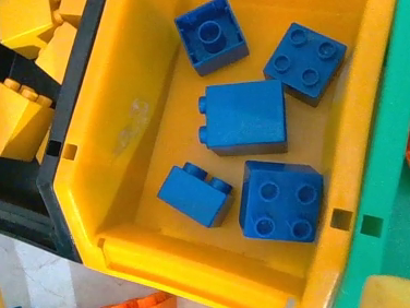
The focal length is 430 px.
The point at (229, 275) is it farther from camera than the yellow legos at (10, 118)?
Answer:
no
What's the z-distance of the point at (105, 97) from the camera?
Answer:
About 0.19 m.
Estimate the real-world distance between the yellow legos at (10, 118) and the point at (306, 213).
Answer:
The distance is about 0.18 m.
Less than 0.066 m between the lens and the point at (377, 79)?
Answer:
no
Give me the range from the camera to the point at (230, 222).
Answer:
Depth: 0.24 m.
